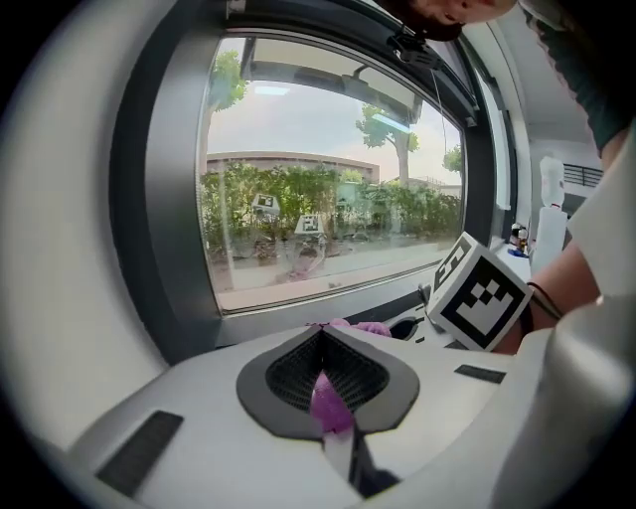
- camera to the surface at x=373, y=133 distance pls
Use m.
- approx. 0.279 metres
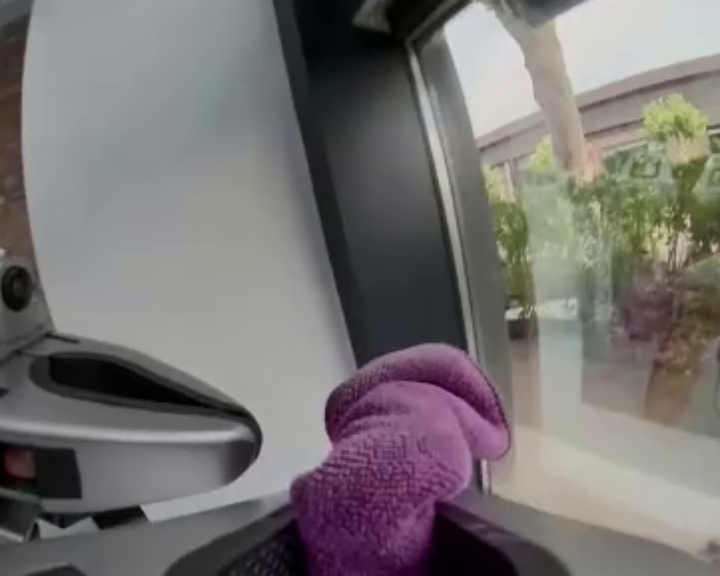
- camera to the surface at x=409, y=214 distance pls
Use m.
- approx. 0.278 metres
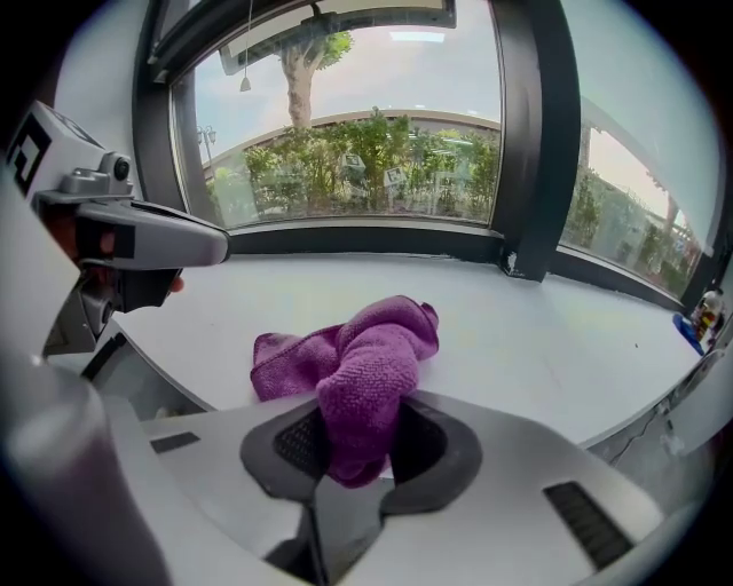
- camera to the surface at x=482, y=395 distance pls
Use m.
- approx. 0.110 metres
